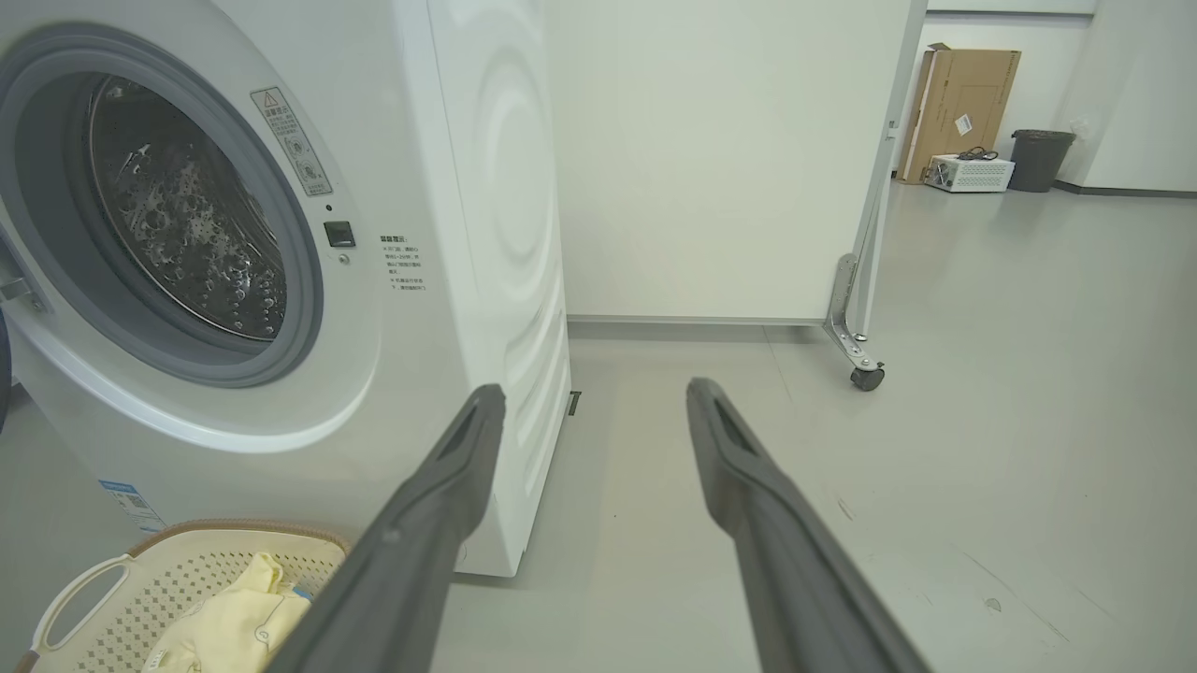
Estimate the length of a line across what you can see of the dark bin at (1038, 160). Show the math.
Actual size ≈ 27.1 cm
Opposite edges: (1010, 157), (1061, 163)
Apparent size = sqrt((1061 - 1010)^2 + (163 - 157)^2) = 51 px
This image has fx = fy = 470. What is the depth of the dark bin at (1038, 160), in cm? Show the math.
Distance = focal length * actual size / apparent size = 470 * 27.1 / 51 = 249.7 cm
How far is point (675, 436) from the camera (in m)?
0.840
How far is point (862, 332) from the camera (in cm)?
108.2
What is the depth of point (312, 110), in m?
0.319
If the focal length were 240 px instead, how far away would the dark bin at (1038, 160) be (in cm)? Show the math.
Distance = focal length * actual size / apparent size = 240 * 27.1 / 51 = 127.5 cm
